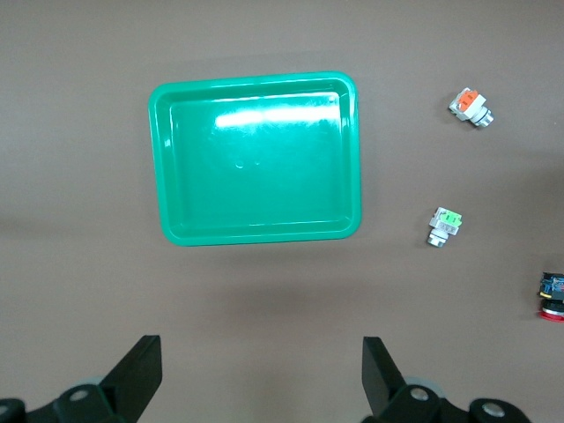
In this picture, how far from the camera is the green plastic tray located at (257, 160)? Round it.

Approximately 0.57 metres

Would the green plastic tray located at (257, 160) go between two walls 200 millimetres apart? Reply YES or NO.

NO

